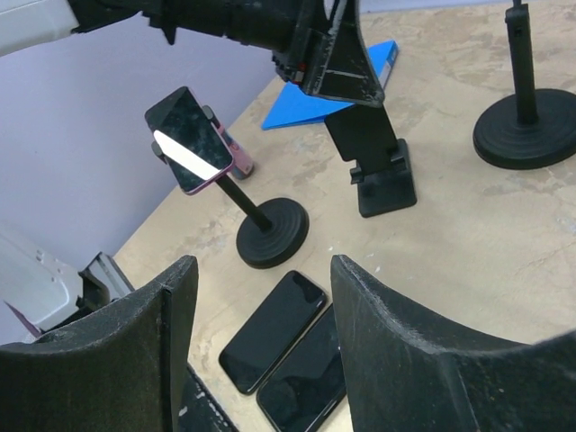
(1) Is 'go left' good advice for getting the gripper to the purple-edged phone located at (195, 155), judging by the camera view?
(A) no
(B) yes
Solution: B
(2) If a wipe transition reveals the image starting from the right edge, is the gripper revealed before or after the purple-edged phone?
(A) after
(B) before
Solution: B
